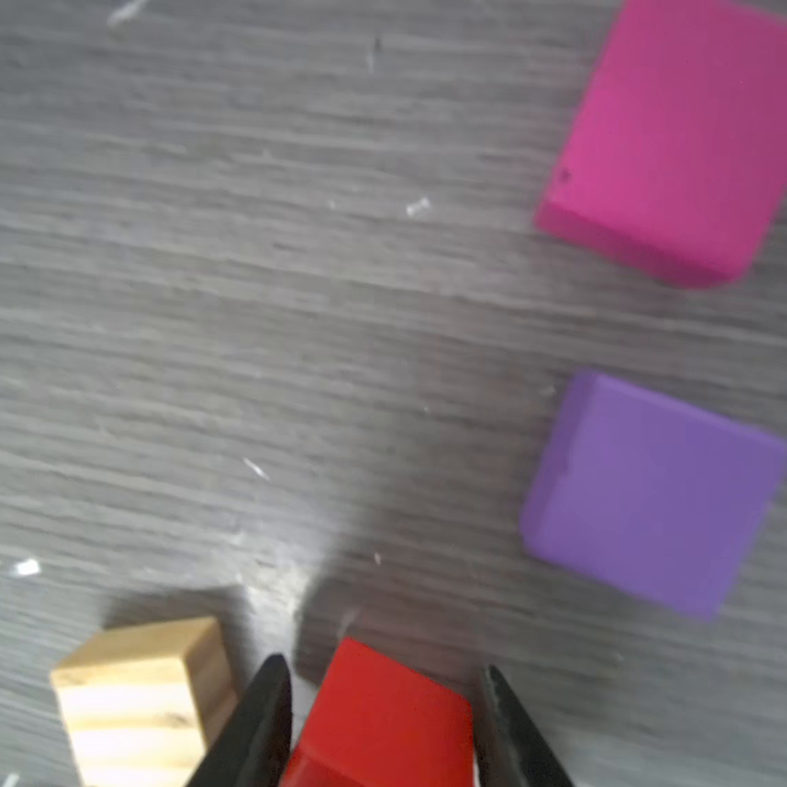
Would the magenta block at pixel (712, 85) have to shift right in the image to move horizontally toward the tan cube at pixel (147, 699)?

No.

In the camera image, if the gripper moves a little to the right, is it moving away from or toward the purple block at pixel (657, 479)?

Toward.

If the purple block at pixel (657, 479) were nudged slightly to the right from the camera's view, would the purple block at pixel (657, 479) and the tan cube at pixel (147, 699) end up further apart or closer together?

Further apart.

